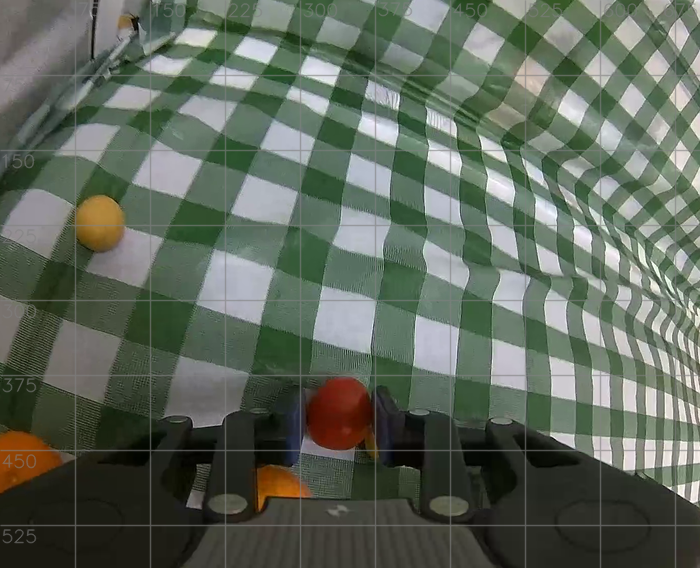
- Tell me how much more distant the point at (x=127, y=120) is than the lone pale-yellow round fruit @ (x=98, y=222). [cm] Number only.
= 4.1
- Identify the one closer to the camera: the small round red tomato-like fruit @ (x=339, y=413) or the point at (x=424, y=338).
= small round red tomato-like fruit @ (x=339, y=413)
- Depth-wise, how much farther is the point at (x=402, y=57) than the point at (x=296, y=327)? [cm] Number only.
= 11.4
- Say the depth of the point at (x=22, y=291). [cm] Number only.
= 13.0
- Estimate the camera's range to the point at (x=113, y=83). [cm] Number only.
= 21.0
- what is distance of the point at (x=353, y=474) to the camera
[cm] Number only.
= 17.1
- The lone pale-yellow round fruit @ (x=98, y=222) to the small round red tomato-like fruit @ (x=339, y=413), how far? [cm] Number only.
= 14.2
